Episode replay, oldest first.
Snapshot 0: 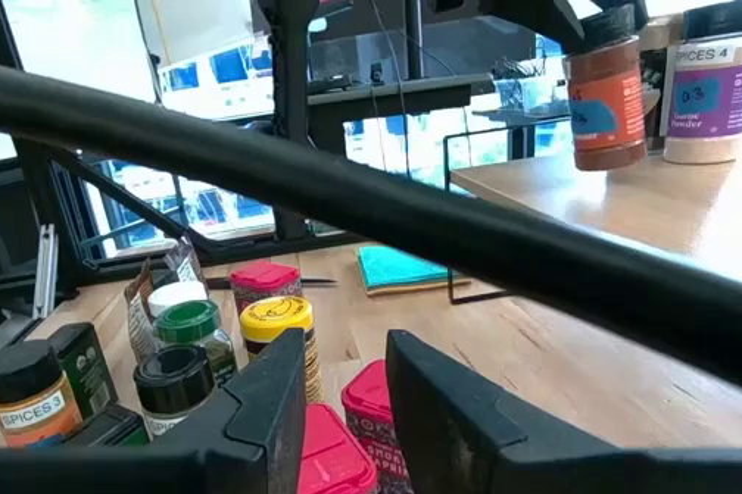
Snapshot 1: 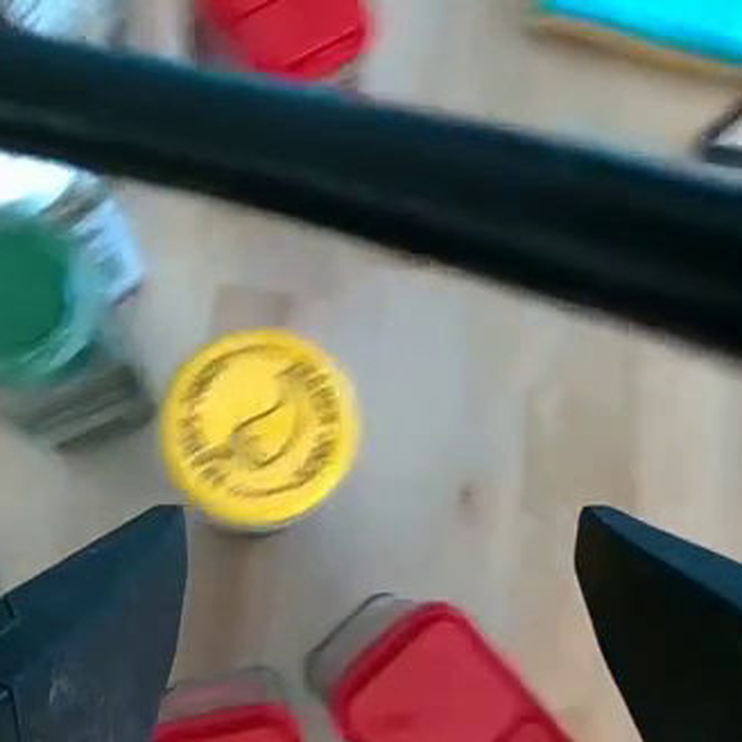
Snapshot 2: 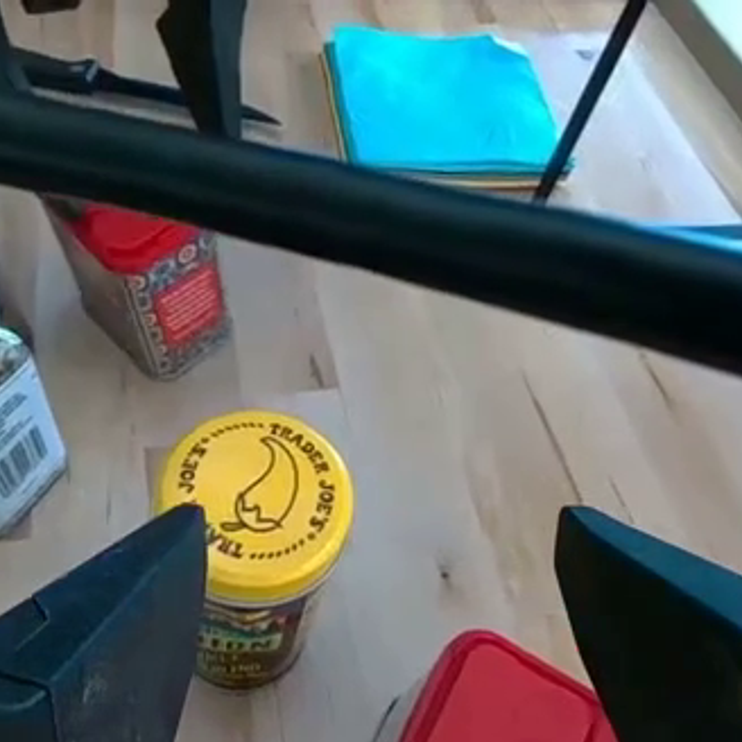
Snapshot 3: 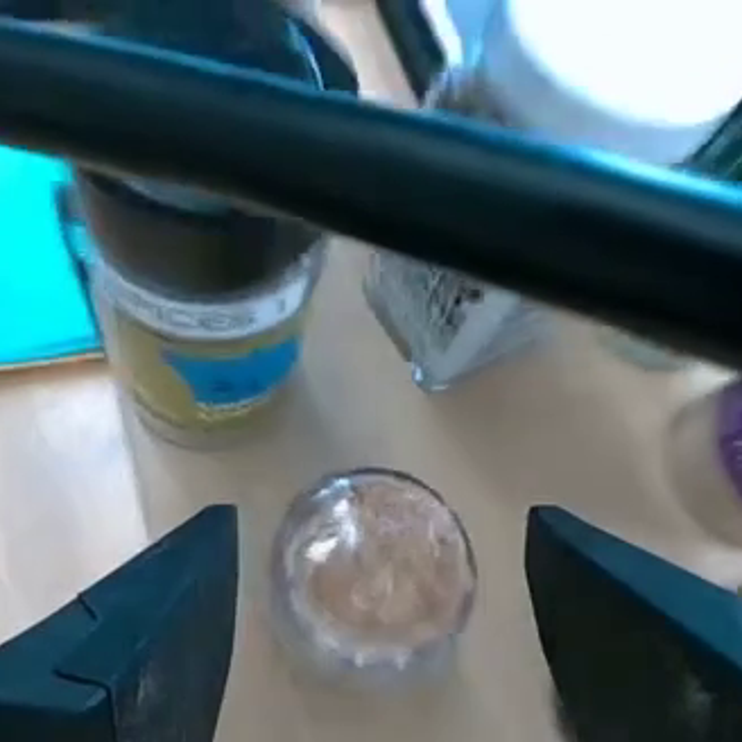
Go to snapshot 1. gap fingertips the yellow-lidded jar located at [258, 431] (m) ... 0.073
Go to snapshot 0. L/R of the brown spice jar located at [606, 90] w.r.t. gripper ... right
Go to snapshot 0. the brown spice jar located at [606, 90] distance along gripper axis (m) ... 0.241
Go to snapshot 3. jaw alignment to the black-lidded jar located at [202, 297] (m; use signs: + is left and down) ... (+0.028, -0.032)
